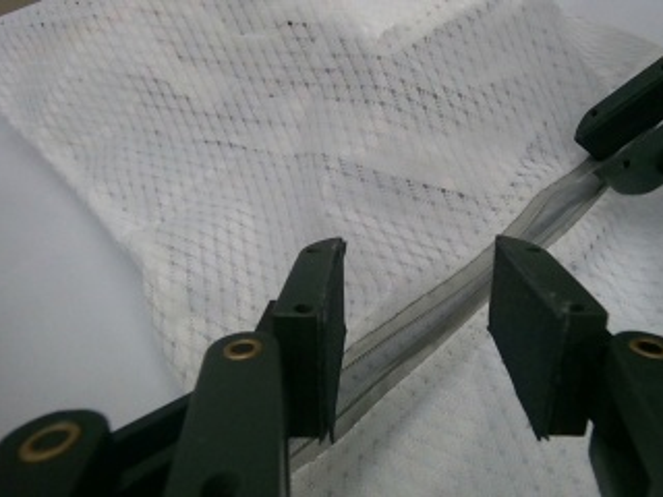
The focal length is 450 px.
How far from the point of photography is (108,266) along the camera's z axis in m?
0.20

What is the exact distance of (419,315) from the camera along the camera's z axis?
16.2cm

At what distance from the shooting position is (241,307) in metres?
0.18

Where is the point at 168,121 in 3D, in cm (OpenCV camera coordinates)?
(-8.3, -6.6, 24.1)

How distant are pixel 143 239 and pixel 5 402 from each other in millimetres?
78

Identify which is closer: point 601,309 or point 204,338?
point 601,309

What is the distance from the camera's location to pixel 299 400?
78 mm

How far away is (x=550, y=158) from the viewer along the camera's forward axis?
0.636 feet

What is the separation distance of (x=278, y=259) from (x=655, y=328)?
0.464ft

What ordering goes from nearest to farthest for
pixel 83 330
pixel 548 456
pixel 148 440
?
pixel 148 440
pixel 548 456
pixel 83 330

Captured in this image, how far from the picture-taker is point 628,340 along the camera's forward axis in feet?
0.21

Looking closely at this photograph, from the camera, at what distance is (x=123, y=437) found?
6.4cm

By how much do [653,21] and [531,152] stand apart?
15.0 cm

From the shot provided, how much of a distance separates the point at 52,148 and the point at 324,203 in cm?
15.6

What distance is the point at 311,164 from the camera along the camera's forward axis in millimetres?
213

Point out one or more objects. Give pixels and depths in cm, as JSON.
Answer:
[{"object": "zipper", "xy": [431, 305], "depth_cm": 16.4}]

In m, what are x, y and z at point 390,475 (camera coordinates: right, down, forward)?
(0.018, 0.068, 0.132)
